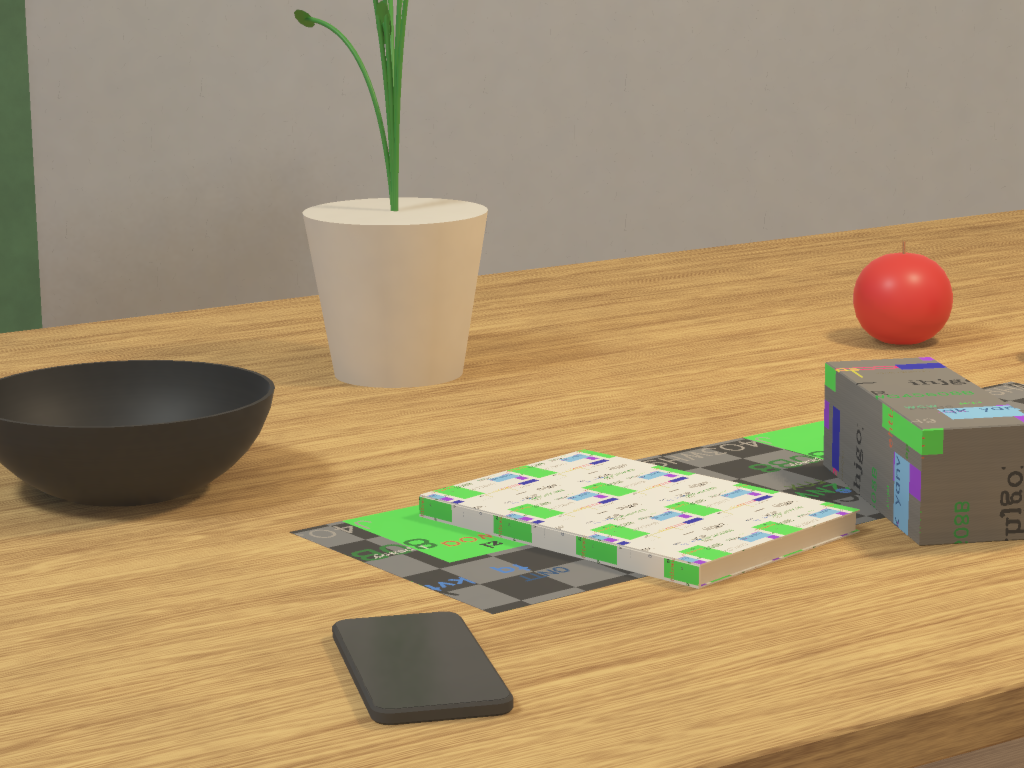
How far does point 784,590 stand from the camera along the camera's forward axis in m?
1.353

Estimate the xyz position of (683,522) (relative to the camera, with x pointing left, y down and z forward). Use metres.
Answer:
(-0.102, 0.083, 1.438)

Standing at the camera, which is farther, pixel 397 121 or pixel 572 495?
pixel 397 121

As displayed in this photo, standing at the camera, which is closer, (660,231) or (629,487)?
(629,487)

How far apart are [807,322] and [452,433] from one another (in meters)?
0.494

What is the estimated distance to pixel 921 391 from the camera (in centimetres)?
151.5

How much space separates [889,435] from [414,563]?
0.305 meters

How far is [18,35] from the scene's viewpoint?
2.950m

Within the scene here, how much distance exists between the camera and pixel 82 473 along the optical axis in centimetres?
149.1

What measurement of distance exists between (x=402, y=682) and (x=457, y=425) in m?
0.570

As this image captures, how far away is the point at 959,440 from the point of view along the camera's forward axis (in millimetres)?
1423

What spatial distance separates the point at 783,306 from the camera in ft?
7.142

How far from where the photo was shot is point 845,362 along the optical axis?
1.602 meters

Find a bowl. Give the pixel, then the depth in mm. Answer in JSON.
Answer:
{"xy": [129, 450], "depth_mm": 1480}

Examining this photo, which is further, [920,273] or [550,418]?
[920,273]

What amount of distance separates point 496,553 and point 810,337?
2.230ft

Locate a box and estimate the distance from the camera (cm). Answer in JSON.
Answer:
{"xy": [926, 449], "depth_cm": 142.1}

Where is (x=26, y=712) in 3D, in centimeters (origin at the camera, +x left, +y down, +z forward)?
(23.6, 16.0, 117.5)

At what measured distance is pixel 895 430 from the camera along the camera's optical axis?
146.7 centimetres
